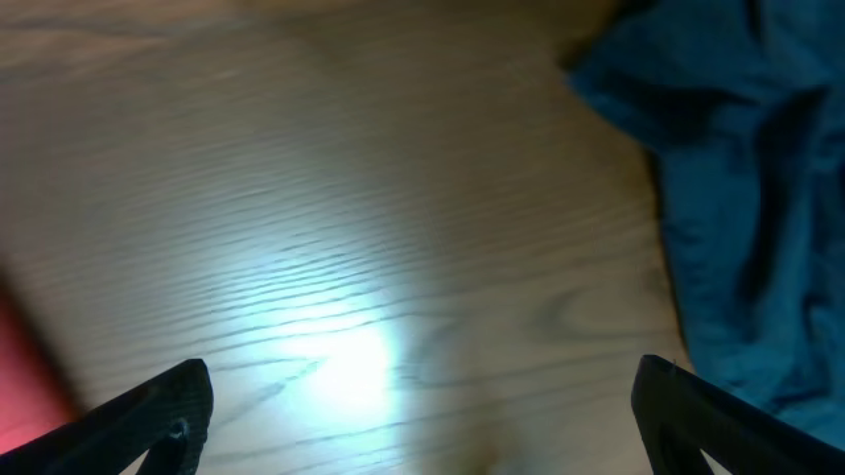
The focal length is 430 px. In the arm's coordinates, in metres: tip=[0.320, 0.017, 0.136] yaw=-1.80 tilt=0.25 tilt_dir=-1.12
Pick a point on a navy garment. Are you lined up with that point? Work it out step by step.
Navy garment: pixel (710, 74)
Spot straight below the gripper: (367, 226)
Gap right in the image ≈ 0.186 m
Gap up in the image ≈ 0.082 m
Image right, in the arm's axes = (cos(yaw), sin(yaw)) = (cos(-1.80), sin(-1.80)) = (-0.227, -0.974)
Image up, in the arm's axes = (-sin(yaw), cos(yaw)) = (0.974, -0.227)
Move = gap right · image right + gap up · image up = 0.186 · (-0.227, -0.974) + 0.082 · (0.974, -0.227) = (0.038, -0.200) m
Goal = tip + move = (0.320, 0.017) + (0.038, -0.200) = (0.358, -0.183) m
Distance to move = √(0.038² + (-0.200)²) = 0.204 m
Lined up (within 0.02 m)? 0.204 ≥ 0.02, so no
